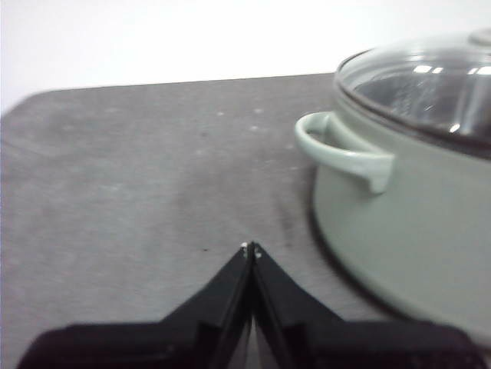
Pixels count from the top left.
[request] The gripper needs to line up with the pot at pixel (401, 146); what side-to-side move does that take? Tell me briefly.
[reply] Roughly 82 mm right for the pot.
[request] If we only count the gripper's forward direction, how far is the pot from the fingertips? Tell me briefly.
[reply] That'd be 70 mm.
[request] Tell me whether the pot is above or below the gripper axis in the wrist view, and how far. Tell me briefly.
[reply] Jog 25 mm up.
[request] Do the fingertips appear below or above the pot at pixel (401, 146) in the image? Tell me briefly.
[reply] In the image, the fingertips are below the pot at pixel (401, 146).
